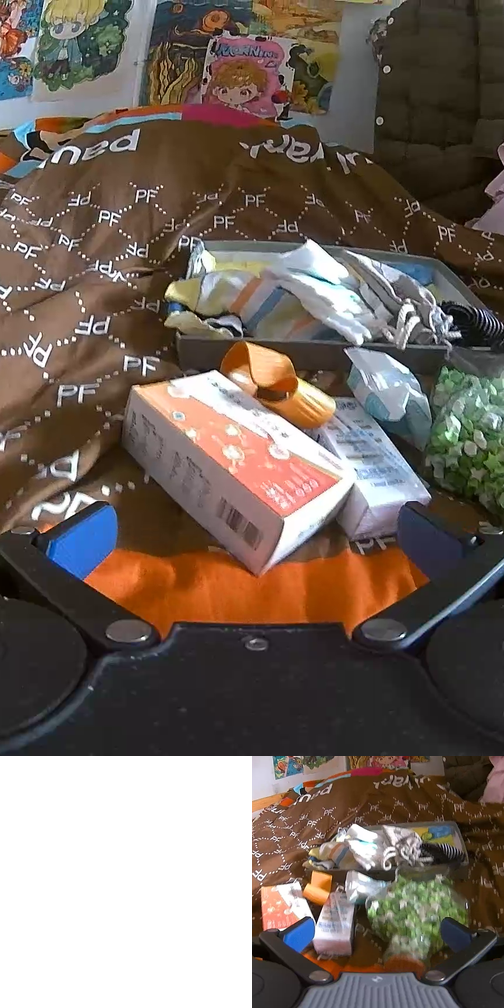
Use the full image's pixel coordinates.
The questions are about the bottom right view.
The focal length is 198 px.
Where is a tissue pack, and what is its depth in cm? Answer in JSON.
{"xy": [364, 885], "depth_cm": 29.7}
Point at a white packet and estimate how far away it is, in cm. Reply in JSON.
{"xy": [335, 923], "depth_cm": 27.1}
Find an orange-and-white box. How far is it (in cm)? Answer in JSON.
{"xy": [282, 907], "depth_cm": 27.7}
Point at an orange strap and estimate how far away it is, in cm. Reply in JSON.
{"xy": [316, 890], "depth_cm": 30.8}
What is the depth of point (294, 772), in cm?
116.0
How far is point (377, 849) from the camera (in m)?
0.398
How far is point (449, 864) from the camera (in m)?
0.334
